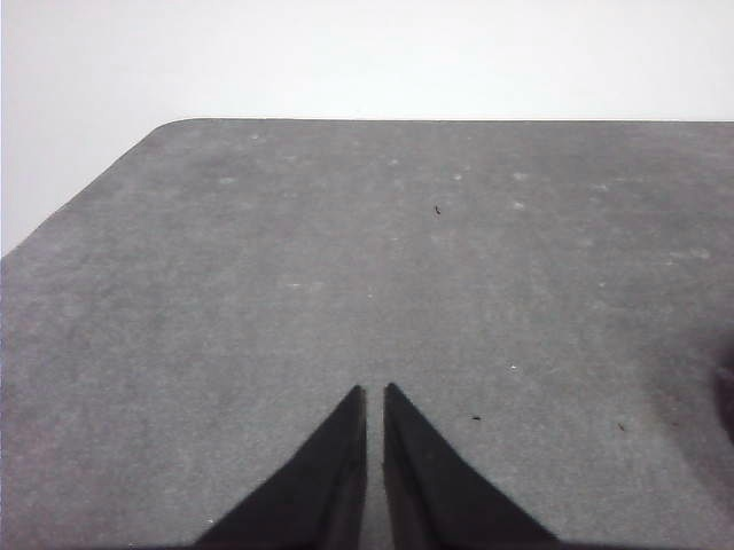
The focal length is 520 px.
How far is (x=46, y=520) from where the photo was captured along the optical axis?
0.224 m

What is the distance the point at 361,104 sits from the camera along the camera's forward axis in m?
0.701

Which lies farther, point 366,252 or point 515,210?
point 515,210

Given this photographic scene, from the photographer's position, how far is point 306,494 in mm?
78

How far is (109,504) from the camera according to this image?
0.230 metres

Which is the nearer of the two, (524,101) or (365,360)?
(365,360)

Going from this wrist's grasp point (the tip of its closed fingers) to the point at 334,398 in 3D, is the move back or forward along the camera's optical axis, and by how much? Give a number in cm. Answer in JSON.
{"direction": "forward", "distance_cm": 15.9}

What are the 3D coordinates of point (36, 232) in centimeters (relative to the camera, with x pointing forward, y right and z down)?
(44.6, -28.9, -3.7)

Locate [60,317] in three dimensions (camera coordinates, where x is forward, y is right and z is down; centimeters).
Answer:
(34.4, -20.7, 2.8)

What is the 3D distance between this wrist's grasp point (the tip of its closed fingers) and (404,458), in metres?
0.036

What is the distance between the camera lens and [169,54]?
66.3 cm

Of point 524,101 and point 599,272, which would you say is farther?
point 524,101

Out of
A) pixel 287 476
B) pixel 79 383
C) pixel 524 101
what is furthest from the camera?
pixel 524 101

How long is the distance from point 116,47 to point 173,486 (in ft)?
2.013

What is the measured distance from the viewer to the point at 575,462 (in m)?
0.249

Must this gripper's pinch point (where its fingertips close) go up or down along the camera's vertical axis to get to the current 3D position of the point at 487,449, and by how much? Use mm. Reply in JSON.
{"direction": "down", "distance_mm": 55}

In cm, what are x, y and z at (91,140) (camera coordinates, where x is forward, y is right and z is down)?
(71.8, -39.0, -18.6)

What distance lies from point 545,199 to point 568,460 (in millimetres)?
304

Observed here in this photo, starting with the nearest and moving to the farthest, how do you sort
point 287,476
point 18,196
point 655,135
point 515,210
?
point 287,476
point 515,210
point 655,135
point 18,196

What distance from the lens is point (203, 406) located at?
279mm

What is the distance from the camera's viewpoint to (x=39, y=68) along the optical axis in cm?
66.6

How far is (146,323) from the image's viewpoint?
1.109ft

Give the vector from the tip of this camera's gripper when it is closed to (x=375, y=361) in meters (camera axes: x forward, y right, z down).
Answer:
(0.184, -0.001, 0.021)

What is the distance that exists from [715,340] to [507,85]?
470mm

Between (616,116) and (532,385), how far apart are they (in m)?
0.561

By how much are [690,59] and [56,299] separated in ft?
2.499

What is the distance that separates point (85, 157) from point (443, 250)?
573 mm
